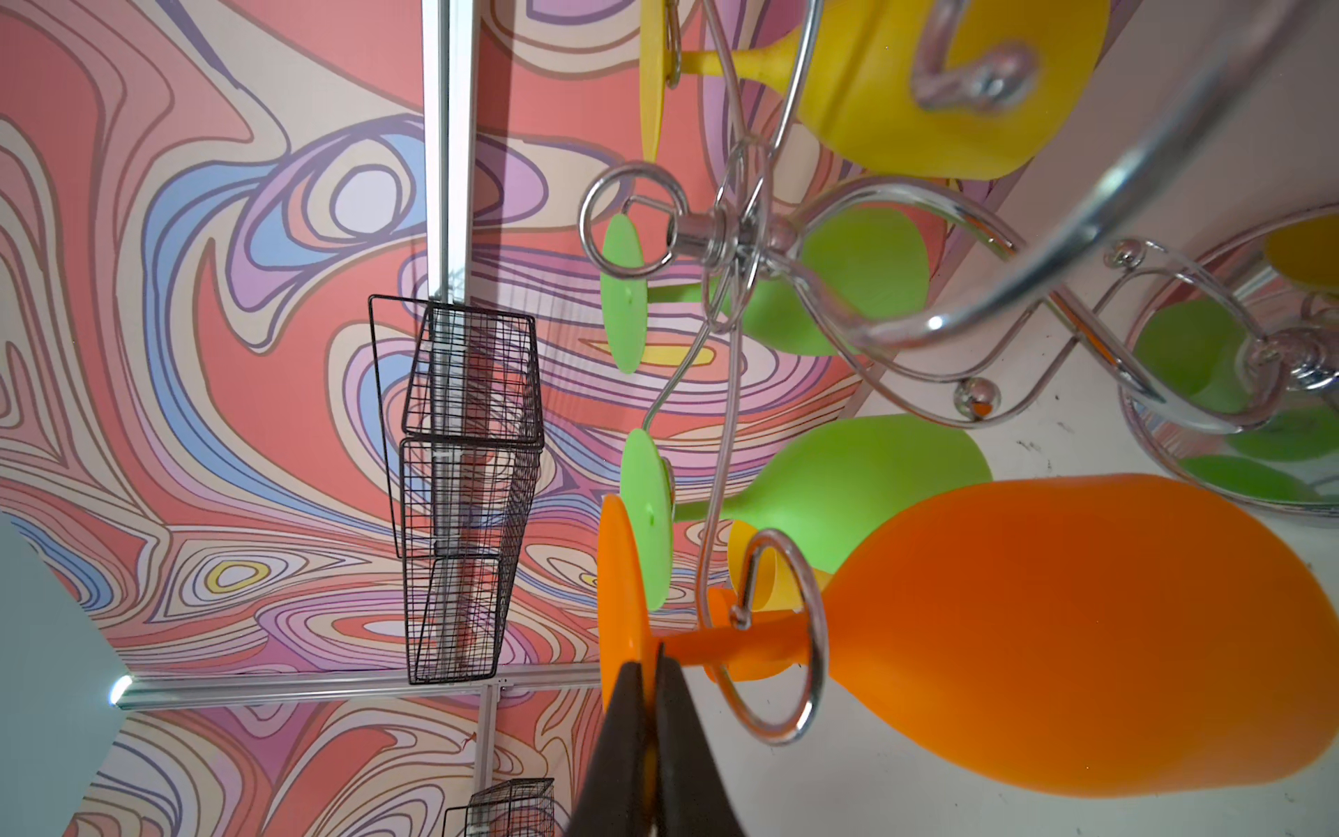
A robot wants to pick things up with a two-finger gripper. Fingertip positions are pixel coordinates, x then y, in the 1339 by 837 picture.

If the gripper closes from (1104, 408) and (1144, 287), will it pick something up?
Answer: No

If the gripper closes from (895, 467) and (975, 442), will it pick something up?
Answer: No

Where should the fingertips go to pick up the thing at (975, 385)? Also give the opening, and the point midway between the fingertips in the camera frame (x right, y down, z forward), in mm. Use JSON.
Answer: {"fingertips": [[1010, 460], [1044, 361]], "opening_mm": 37, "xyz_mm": [145, -2, 177]}

